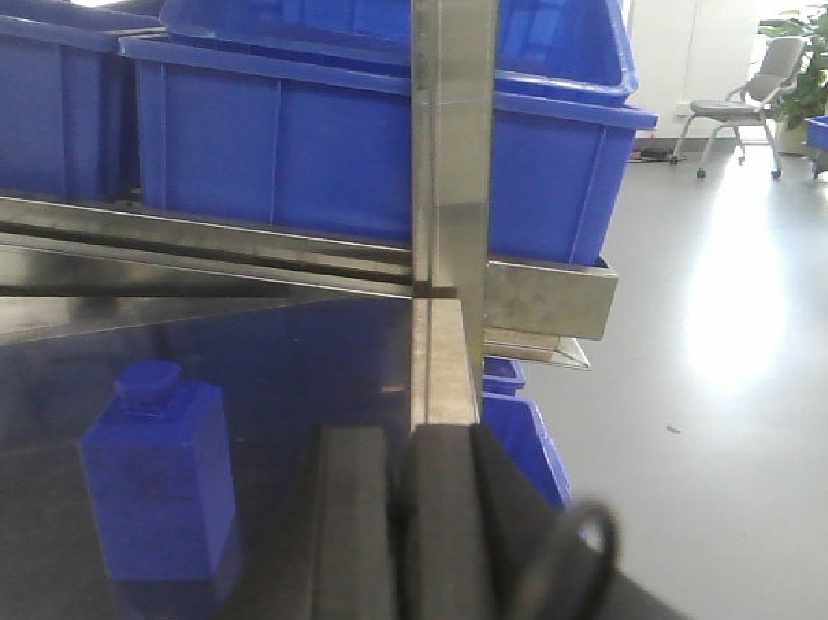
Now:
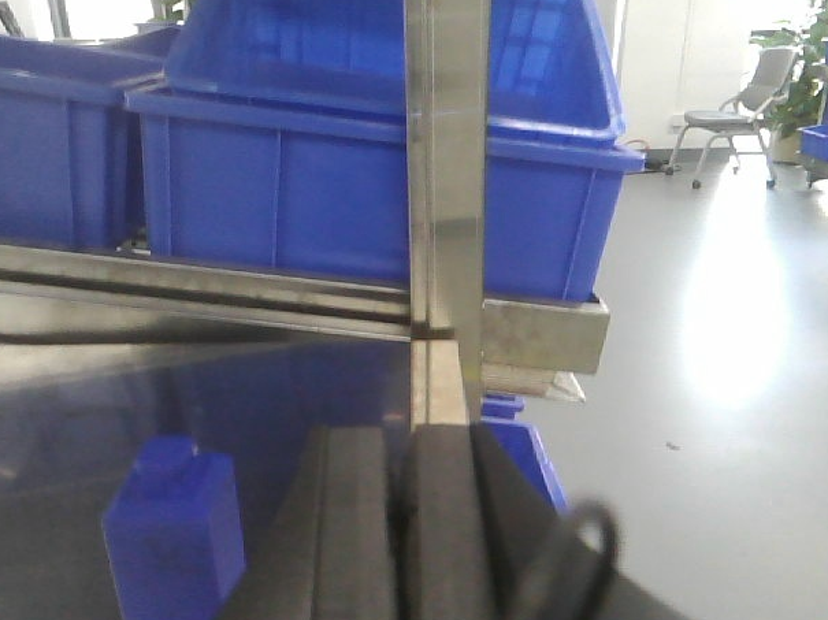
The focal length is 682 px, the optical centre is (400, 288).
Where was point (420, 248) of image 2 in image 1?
[423, 202]
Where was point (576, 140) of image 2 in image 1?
[587, 95]
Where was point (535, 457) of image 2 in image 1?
[536, 433]
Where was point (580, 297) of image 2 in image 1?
[588, 261]
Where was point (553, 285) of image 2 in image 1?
[560, 247]
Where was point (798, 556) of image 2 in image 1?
[798, 540]
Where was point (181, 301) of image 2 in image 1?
[176, 256]
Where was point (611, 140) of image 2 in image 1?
[622, 97]
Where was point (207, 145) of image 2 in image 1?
[204, 94]
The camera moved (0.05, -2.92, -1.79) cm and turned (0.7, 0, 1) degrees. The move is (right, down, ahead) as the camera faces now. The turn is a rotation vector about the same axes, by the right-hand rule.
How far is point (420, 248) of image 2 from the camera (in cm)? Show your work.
Match in image 1: (423, 202)
Lens distortion: small
Corrected for the turn = (423, 202) rotated by (-0.7, 0, -1) degrees = (422, 210)
Disparity in y = 210 - 248 = -38 px
Pixels from centre = 210 - 288 = -78 px
Depth = (focal length * move down - pixels from centre * move ahead) / disparity = (682 * (-2.92) - (-78) * (-1.79)) / (-38) = (-1991.44 - 139.62) / (-38) = -2131.06 / (-38) = 56.1 cm
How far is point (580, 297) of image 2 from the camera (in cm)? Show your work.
Match in image 1: (588, 261)
Lens distortion: small
Corrected for the turn = (588, 261) rotated by (-0.7, 0, -1) degrees = (587, 266)
Disparity in y = 266 - 297 = -31 px
Pixels from centre = 266 - 288 = -22 px
Depth = (focal length * move down - pixels from centre * move ahead) / disparity = (682 * (-2.92) - (-22) * (-1.79)) / (-31) = (-1991.44 - 39.38) / (-31) = -2030.82 / (-31) = 65.5 cm
